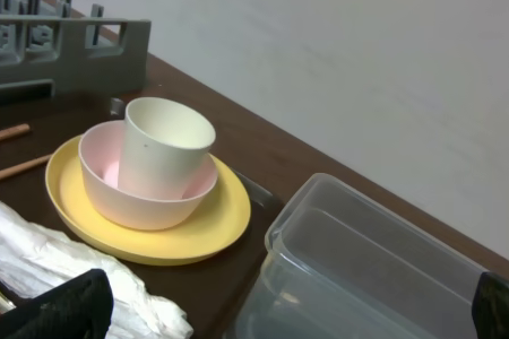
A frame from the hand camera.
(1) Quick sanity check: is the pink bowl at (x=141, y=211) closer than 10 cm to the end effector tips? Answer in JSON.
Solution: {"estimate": false}
